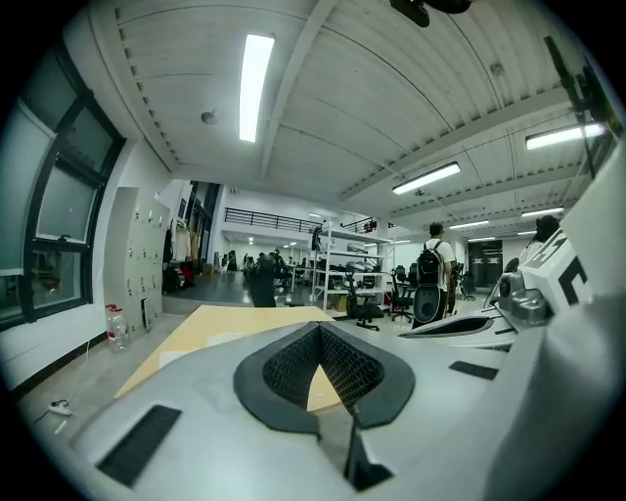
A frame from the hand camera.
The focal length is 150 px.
> I need the actual distance from the point at column 393, row 151 to the table @ column 210, row 328, not the on-screen one. In m, please. Number only.
2.70
> What's the extra depth of the point at column 250, row 164 beyond the table @ column 210, row 328 (m)? Number only.
1.63
> How far does the point at column 399, row 329 sit from the point at column 250, row 164 (m)? Number only.
4.00
